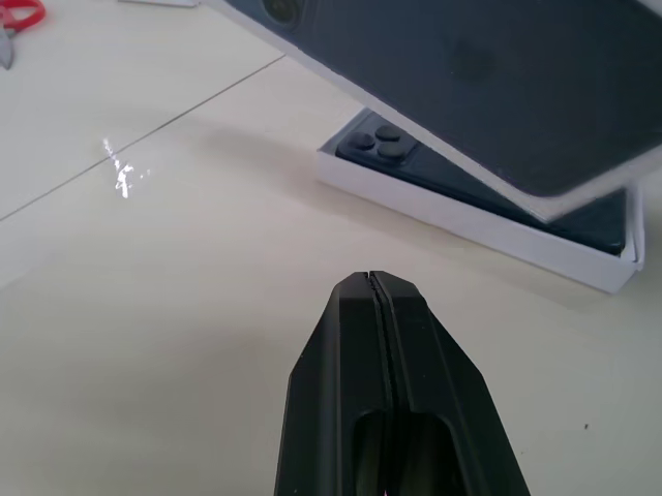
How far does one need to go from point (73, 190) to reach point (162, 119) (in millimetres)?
82

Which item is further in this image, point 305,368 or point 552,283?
point 552,283

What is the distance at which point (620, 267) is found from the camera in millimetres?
158

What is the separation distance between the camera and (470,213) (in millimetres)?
178

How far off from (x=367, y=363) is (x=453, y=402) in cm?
1.4

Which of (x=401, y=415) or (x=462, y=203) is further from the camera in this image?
(x=462, y=203)

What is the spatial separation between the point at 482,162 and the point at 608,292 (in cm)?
9.6

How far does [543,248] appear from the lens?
17.0 cm

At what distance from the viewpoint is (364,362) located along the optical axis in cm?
6.4

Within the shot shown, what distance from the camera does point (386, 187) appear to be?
0.644 feet

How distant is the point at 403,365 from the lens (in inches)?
2.51

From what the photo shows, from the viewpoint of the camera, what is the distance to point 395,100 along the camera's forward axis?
0.13 m

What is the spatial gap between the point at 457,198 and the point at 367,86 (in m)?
0.07

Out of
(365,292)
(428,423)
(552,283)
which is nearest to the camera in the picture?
(428,423)

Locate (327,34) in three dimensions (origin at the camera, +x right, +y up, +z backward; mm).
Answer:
(-1, 67, -125)

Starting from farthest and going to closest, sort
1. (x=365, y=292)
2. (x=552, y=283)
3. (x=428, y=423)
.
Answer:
(x=552, y=283), (x=365, y=292), (x=428, y=423)

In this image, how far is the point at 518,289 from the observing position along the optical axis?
0.17 meters

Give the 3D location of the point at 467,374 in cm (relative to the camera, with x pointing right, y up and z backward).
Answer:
(2.2, -2.0, -6.5)

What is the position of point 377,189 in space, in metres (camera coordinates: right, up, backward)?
(0.023, 0.030, -0.201)

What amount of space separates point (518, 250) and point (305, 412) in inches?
5.82

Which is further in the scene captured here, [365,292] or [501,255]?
[501,255]

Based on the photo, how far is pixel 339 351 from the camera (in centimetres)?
6.6
